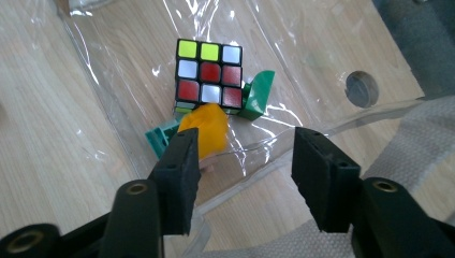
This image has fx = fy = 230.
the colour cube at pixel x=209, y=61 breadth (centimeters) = 5
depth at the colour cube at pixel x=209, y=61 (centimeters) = 19
